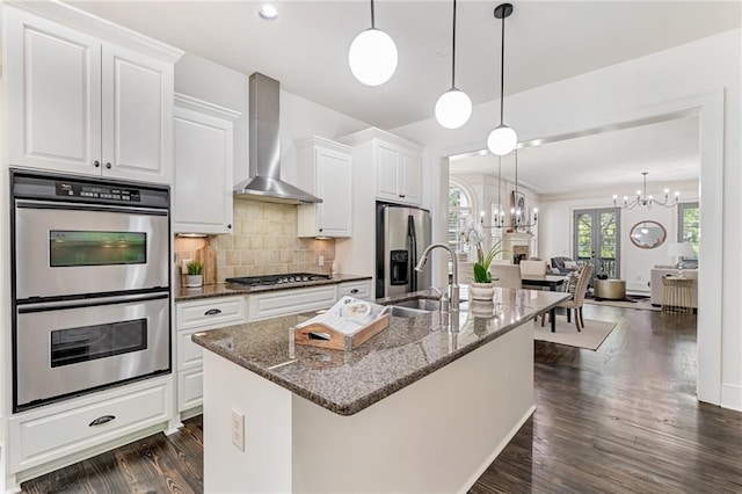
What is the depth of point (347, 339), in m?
1.243
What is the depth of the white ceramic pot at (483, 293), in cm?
208.4
